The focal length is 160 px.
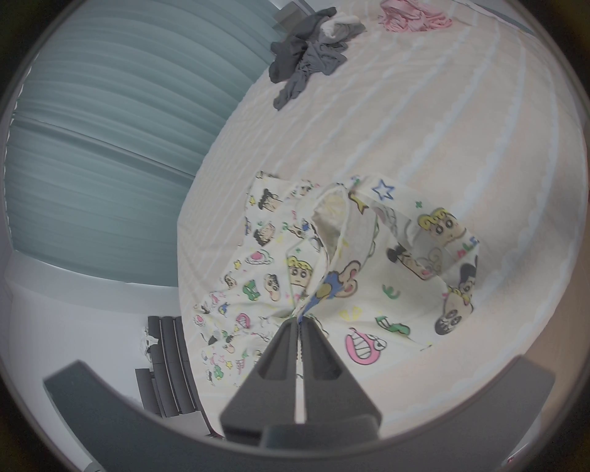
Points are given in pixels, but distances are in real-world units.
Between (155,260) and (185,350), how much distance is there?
3.760ft

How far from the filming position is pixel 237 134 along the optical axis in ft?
2.01

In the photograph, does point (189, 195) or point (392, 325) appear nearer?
point (392, 325)

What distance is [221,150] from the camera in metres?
0.72

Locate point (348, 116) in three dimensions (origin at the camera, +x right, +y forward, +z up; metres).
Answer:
(0.097, 0.237, 0.215)

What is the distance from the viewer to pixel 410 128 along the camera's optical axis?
6.45 inches

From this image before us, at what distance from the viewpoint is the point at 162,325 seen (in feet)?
4.66

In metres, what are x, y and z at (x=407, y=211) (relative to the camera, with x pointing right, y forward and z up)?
(0.122, 0.151, 0.027)

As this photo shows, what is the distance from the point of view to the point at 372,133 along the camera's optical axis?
0.665ft

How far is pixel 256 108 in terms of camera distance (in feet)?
1.83

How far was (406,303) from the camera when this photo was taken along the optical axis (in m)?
0.12

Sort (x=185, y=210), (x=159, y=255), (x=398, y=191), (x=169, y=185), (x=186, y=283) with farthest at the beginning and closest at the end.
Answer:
1. (x=159, y=255)
2. (x=169, y=185)
3. (x=185, y=210)
4. (x=186, y=283)
5. (x=398, y=191)

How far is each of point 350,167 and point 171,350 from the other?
2336 millimetres

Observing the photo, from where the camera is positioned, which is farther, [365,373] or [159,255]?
[159,255]

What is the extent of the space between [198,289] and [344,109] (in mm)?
683

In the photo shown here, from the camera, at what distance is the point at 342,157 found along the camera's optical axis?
231mm

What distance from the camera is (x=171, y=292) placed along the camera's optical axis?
1808 millimetres

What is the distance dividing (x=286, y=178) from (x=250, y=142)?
0.30m

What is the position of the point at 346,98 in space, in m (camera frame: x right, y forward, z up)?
(0.104, 0.248, 0.275)

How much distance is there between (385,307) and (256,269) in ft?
0.76

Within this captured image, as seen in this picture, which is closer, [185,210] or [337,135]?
[337,135]

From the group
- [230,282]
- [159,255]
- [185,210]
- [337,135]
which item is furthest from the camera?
[159,255]

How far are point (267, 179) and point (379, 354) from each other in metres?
0.31
